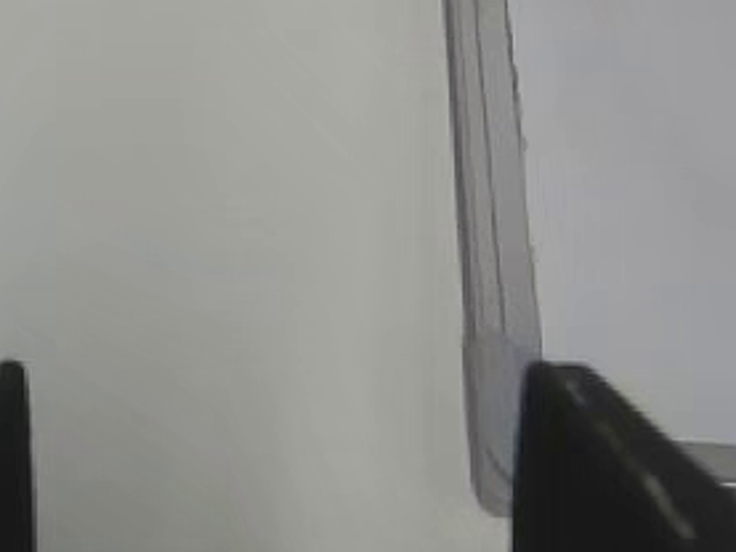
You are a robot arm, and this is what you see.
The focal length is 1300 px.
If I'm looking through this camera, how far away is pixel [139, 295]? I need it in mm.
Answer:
Approx. 376 mm
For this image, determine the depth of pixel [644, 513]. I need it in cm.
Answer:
Approx. 9.6 cm
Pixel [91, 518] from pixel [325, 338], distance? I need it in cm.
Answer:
Approx. 8.1 cm
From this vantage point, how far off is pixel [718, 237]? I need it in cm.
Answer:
Approx. 39.6 cm
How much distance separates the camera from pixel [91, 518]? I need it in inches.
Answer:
Approx. 13.5 in
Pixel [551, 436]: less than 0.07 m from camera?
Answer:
No
